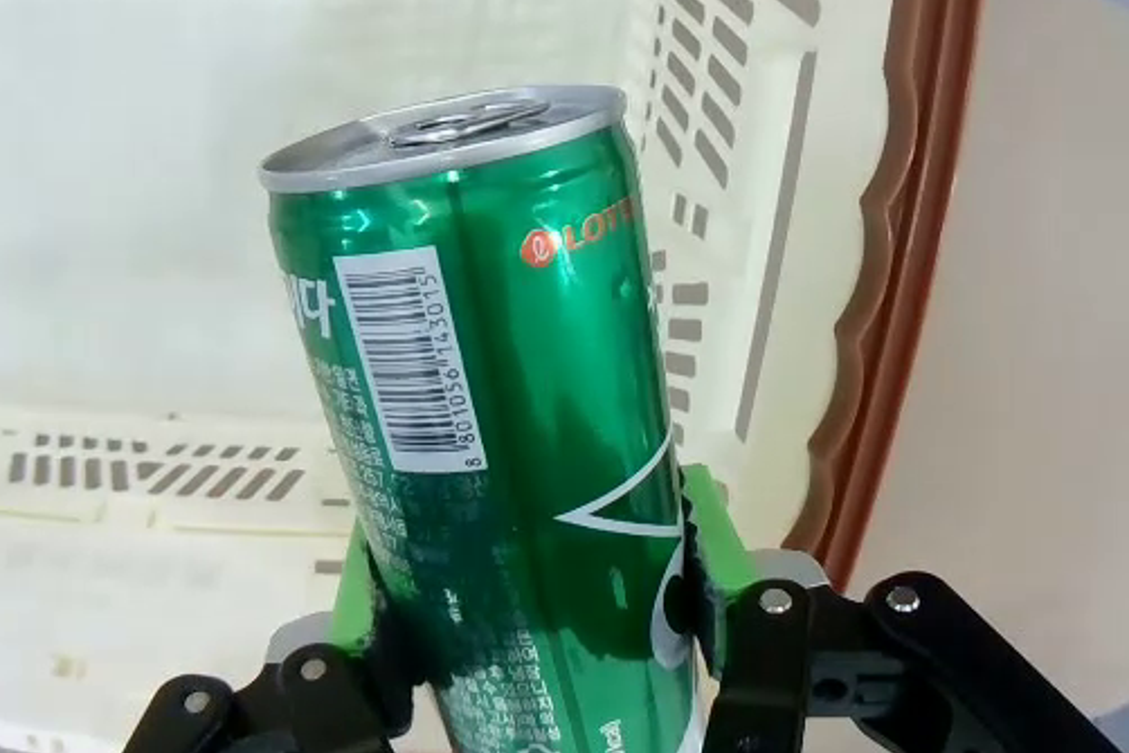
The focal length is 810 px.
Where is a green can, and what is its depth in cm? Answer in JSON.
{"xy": [459, 239], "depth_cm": 9.7}
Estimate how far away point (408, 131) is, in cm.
10.7
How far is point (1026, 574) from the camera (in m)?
0.496
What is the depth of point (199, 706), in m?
0.096
